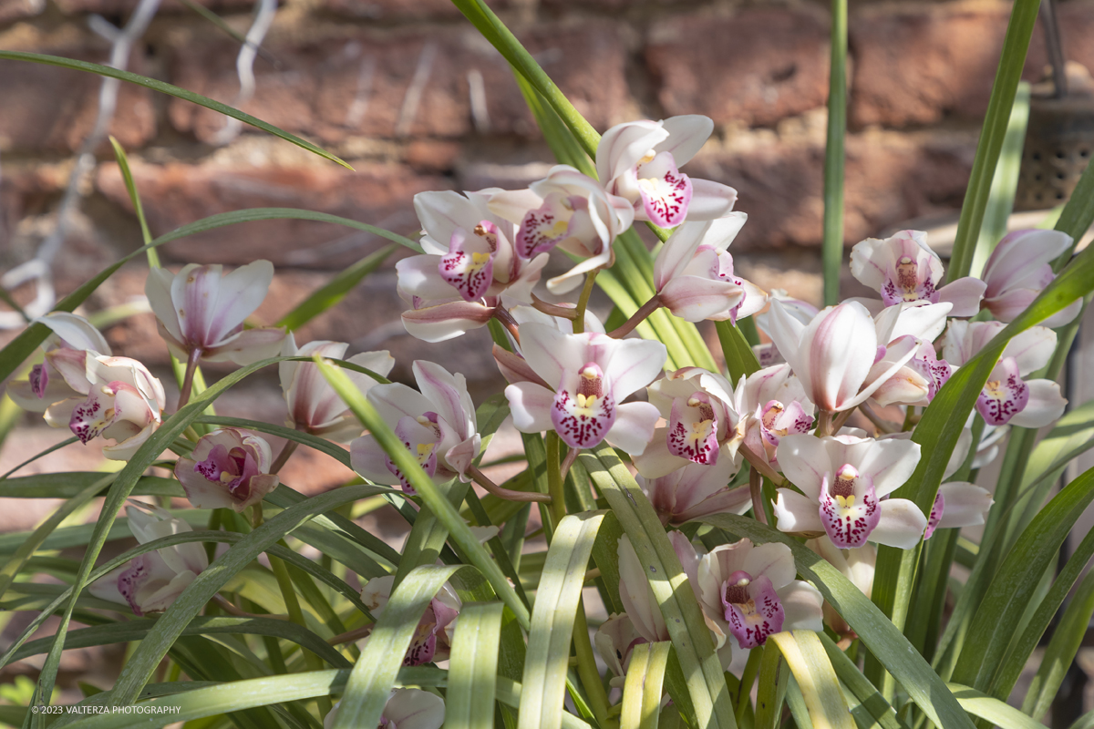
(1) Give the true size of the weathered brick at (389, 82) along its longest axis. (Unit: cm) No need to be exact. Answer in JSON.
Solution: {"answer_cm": 21}
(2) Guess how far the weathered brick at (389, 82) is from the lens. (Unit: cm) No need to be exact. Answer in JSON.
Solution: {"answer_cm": 47}
